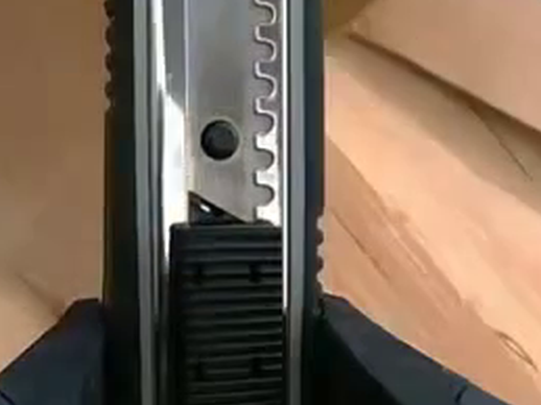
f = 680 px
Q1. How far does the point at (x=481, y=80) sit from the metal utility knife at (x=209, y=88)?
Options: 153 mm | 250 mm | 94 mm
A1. 250 mm

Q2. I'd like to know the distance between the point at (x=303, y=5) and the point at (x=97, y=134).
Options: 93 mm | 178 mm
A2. 178 mm

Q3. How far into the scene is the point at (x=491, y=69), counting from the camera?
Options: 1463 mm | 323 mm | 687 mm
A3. 323 mm

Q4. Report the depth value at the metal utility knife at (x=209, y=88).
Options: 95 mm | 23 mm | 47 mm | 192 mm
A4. 95 mm

